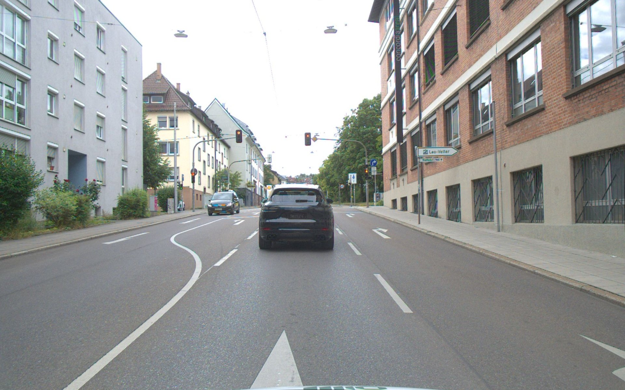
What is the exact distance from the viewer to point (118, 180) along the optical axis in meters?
36.1

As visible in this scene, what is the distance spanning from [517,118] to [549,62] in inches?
94.2

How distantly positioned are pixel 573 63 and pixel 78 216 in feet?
68.7

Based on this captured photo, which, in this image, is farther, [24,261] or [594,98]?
[24,261]

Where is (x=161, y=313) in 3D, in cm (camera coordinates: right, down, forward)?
(-194, 145, 656)

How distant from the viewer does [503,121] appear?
1768 cm

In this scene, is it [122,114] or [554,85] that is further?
[122,114]

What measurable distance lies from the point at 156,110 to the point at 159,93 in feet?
8.62

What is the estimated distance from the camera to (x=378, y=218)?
29654mm

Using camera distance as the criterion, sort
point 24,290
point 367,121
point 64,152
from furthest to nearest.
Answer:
1. point 367,121
2. point 64,152
3. point 24,290

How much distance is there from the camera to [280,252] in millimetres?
13154

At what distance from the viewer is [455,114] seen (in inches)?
1011

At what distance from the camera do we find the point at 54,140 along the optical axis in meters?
27.0

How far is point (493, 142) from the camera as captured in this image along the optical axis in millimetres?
18582

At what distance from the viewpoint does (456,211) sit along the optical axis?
24.2 metres

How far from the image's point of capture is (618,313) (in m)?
6.85

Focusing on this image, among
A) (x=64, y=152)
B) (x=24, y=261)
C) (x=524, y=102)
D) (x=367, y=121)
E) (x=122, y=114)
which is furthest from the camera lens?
(x=367, y=121)

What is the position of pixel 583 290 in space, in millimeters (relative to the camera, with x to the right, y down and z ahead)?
(4236, 1498, 8361)

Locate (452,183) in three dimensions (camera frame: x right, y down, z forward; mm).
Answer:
(6064, -346, 23530)

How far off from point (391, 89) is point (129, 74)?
63.9 ft

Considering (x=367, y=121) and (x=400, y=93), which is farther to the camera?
(x=367, y=121)

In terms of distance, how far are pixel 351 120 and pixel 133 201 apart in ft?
139

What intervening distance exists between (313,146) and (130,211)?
17.3 m
